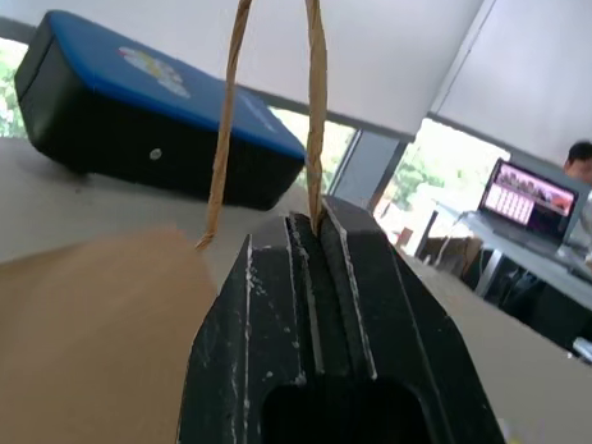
Depth reading at the laptop at (526, 195), in m?
1.610 m

Does the surface at (108, 181) appear closer to the camera than the surface at (554, 213) in this picture? Yes or no?
yes

Given 1 m, is the surface at (512, 206) nearer the camera than that? Yes or no?
no

